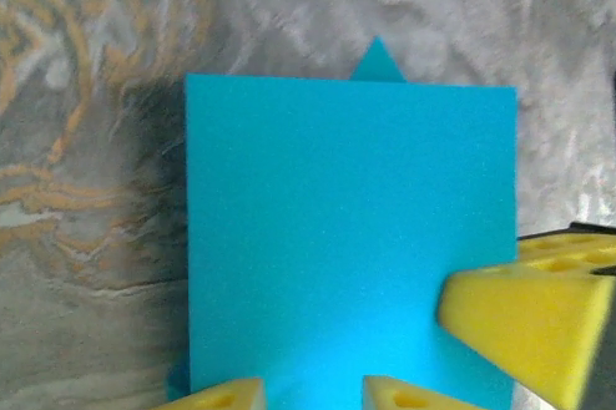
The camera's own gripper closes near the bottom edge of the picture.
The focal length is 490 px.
Give the straight-line distance between the blue paper at x=341, y=195 and the tool tip.
[A] 3.6 in
[B] 17.1 in
[C] 1.7 in
[D] 7.9 in

C

